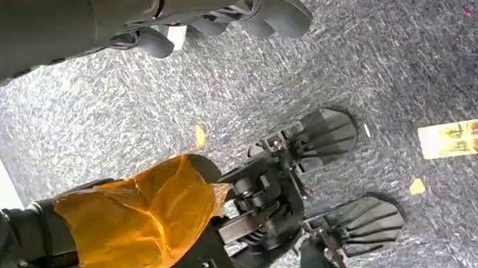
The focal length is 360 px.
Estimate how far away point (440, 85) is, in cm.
61.0
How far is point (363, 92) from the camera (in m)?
0.68
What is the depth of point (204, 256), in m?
0.28
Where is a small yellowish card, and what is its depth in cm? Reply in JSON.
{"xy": [451, 138], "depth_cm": 62.0}
